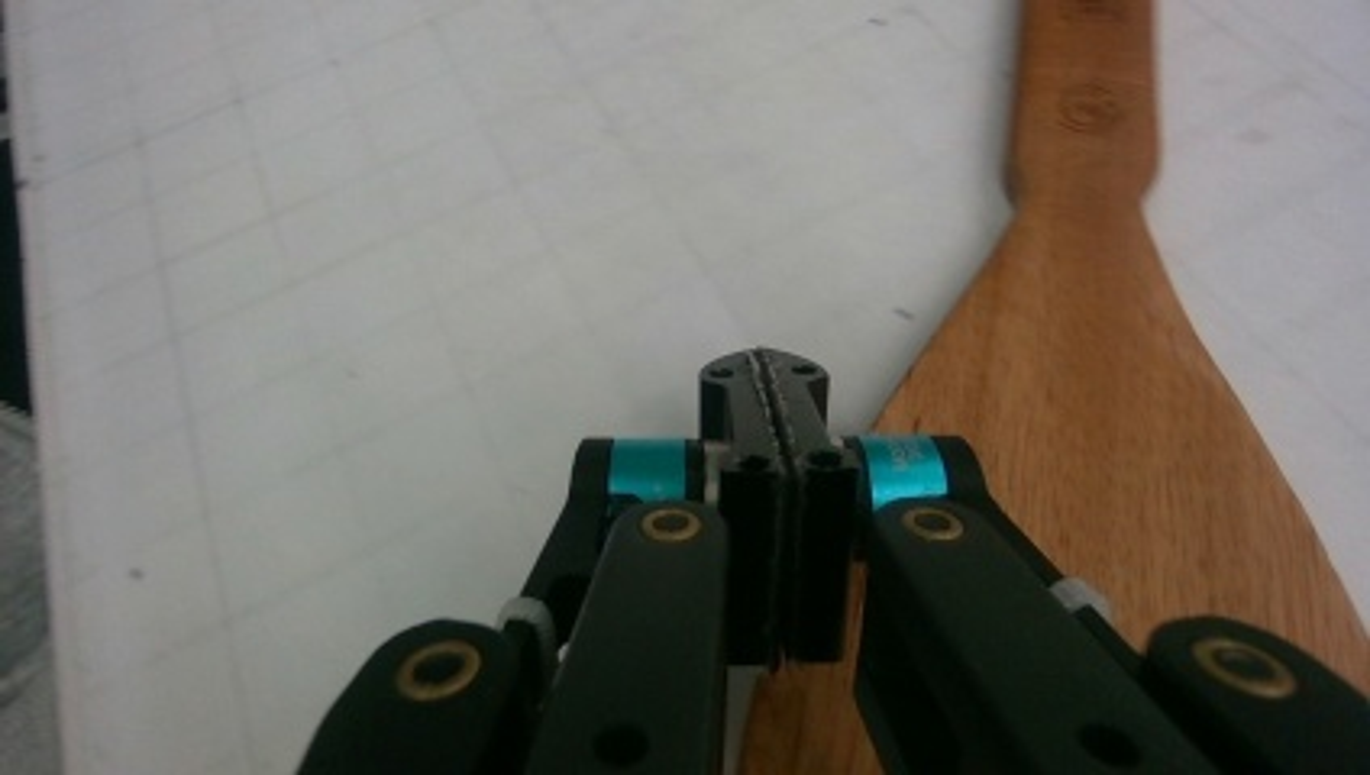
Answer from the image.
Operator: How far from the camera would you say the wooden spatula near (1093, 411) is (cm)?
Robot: It's roughly 10.6 cm from the lens.
